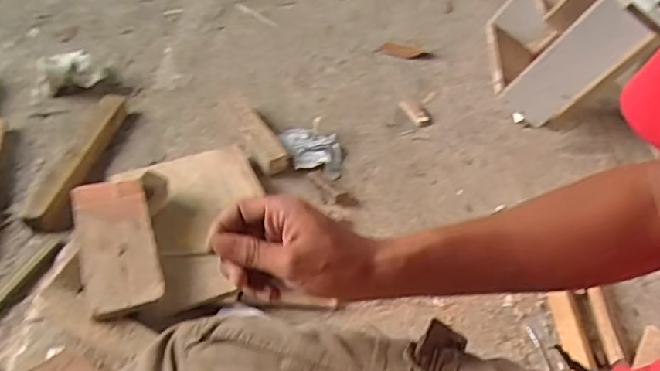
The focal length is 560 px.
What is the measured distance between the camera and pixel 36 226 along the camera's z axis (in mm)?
916

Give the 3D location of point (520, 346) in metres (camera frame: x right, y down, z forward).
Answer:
(0.281, 0.237, 0.823)

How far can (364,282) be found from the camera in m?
0.42

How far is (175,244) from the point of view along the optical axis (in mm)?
885

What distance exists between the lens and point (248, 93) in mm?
1264

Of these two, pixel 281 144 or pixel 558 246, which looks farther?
pixel 281 144

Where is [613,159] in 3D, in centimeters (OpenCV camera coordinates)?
(58.5, -5.3, 115.2)

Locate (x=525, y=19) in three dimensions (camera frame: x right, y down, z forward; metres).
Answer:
(0.443, -0.376, 1.266)

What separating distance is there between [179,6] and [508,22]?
2.896 feet

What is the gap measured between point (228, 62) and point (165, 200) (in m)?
0.54

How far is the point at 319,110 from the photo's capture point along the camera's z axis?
4.016 ft

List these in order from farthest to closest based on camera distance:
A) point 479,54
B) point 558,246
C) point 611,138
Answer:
point 479,54
point 611,138
point 558,246

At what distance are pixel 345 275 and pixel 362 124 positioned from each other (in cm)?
81.1

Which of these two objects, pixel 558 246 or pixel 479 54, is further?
pixel 479 54

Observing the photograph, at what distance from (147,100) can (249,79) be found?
236 millimetres

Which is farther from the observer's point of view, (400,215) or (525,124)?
(525,124)

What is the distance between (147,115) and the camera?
1178 mm

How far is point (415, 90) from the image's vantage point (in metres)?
1.32

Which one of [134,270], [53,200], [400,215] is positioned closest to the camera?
[134,270]

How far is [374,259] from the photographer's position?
1.361ft

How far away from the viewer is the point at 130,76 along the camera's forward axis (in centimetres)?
125.3

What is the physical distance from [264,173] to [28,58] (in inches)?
28.44

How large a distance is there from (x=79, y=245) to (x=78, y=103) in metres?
0.44
